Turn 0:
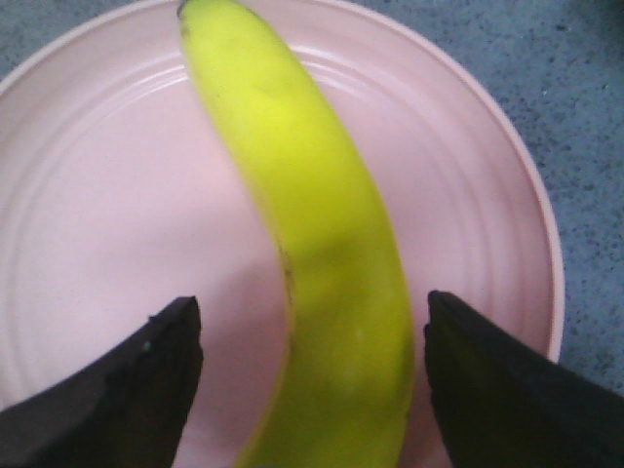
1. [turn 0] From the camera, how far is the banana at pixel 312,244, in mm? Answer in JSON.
{"answer_mm": 126}
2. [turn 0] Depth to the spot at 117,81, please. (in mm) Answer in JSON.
{"answer_mm": 184}
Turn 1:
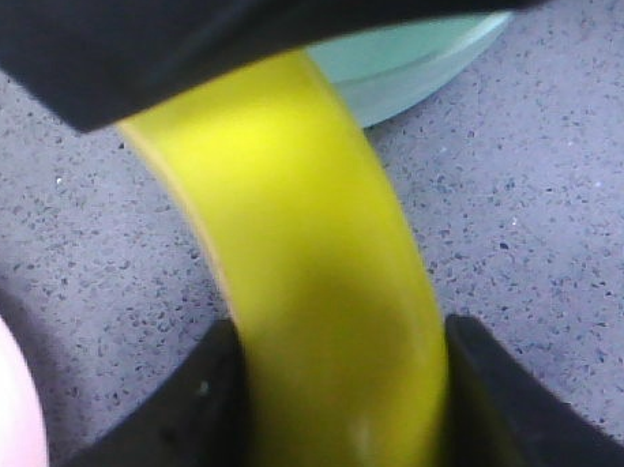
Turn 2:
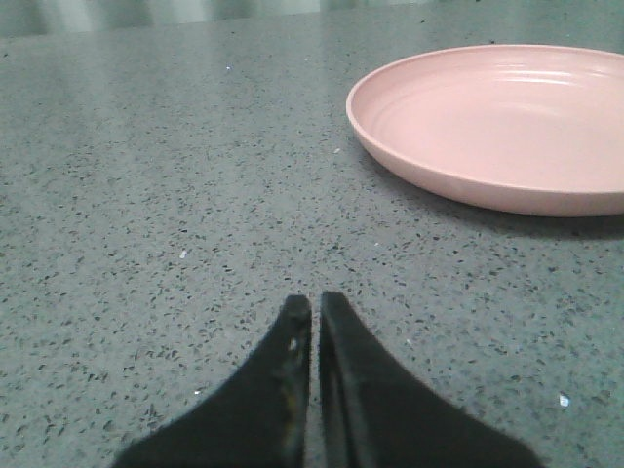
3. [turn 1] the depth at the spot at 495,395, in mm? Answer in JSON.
{"answer_mm": 85}
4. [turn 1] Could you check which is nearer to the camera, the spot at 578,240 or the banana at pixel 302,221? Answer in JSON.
{"answer": "banana at pixel 302,221"}
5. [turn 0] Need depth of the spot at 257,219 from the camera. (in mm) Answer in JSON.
{"answer_mm": 173}
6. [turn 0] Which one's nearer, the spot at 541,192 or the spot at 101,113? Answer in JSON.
{"answer": "spot at 541,192"}
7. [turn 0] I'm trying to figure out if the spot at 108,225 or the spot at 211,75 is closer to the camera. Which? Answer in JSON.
{"answer": "spot at 211,75"}
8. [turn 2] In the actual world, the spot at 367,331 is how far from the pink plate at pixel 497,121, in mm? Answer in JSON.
{"answer_mm": 253}
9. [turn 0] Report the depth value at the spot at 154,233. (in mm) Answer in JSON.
{"answer_mm": 170}
